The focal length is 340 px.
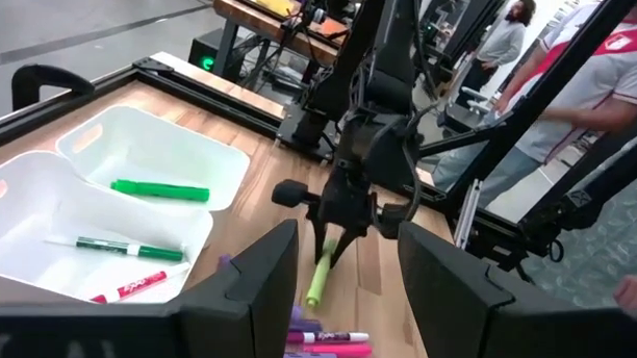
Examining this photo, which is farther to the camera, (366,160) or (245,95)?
(245,95)

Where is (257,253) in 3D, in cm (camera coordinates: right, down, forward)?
(-1.4, 1.7, 7.9)

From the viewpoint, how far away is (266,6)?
1686mm

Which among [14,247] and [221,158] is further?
[221,158]

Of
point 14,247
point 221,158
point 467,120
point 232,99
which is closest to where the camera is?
point 14,247

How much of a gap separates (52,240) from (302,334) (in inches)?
11.34

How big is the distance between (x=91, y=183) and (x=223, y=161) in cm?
17.1

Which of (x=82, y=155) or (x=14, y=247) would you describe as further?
(x=82, y=155)

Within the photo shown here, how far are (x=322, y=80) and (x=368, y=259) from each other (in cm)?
33.9

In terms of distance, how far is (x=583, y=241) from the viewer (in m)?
2.025

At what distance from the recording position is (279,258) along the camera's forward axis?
0.076 meters

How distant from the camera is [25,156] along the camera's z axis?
0.330m

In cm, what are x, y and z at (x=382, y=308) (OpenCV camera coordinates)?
(9.2, 18.5, 47.8)

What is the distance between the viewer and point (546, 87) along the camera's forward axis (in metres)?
0.602

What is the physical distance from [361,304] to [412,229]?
405 mm

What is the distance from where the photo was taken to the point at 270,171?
63.0 cm

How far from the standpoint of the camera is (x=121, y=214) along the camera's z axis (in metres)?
0.383

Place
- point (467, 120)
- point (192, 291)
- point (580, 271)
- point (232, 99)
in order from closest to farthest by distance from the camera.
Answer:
point (192, 291), point (232, 99), point (580, 271), point (467, 120)

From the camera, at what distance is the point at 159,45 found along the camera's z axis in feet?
9.685

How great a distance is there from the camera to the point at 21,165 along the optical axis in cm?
33.0

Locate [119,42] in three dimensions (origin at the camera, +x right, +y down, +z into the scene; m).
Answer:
(-1.587, -1.091, 2.687)

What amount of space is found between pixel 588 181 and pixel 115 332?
36.78 inches

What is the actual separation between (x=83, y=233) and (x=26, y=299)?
126mm
